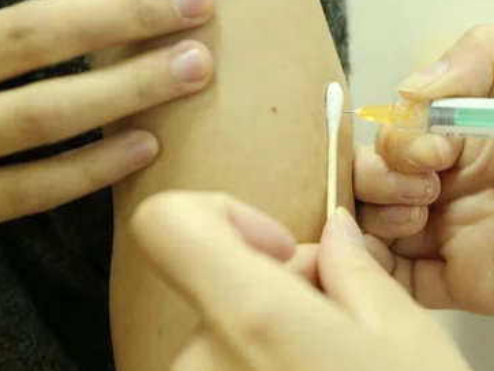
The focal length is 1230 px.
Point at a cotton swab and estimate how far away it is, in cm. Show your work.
Location: (333, 139)
Opposite edges: (330, 214), (335, 83)
Size in pixels = √((335 − 330)² + (214 − 83)²) = 131 px
Real size ≈ 5.2 cm
Depth = focal length × real size ÷ size in pixels = 1230 × 5.2 ÷ 131 = 48.8 cm
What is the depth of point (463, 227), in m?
0.57
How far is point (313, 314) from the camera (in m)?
0.38
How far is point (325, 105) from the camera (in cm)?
49.0
